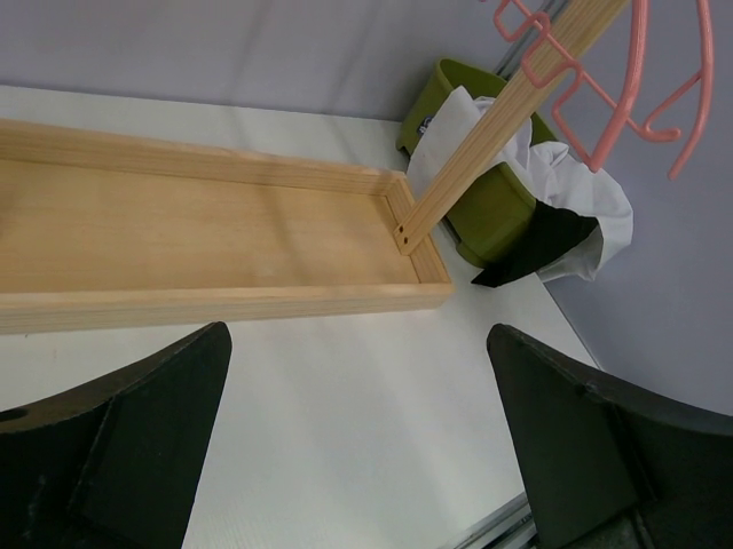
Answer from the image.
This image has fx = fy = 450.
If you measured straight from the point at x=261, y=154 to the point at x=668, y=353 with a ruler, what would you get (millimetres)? ~749 mm.
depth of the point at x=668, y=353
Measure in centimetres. ~77 cm.
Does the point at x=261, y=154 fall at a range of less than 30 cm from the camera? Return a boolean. False
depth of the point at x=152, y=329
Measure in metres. ~0.47 m.
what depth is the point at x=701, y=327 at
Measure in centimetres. ~72 cm.
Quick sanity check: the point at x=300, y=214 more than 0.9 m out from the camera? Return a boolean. False
